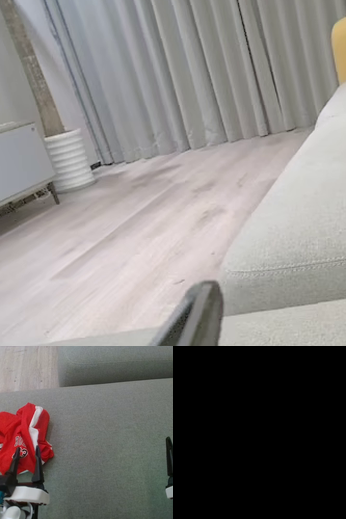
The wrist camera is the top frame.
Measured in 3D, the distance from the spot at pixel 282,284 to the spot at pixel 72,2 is 378 cm.
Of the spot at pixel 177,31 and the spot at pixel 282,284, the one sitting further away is the spot at pixel 177,31.
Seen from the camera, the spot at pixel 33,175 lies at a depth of 313 cm.
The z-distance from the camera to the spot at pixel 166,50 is 393 cm.
